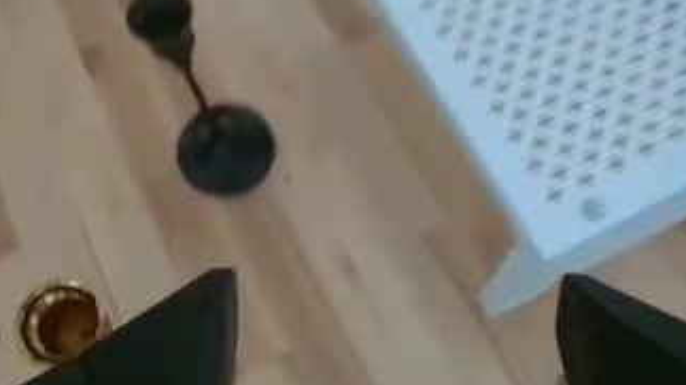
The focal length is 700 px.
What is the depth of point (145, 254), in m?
0.462
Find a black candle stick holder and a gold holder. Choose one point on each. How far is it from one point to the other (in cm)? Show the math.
Black candle stick holder: at (228, 145), depth ≈ 46.8 cm
Gold holder: at (62, 324), depth ≈ 44.5 cm
Difference across the image ≈ 15.5 cm
Depth difference = 46.8 - 44.5 = 2.3 cm
Straight-line distance = sqrt(difference across the image^2 + depth difference^2) = sqrt(15.5^2 + 2.3^2) = 15.7 cm
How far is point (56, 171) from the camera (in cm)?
48.7
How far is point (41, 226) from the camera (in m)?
0.472
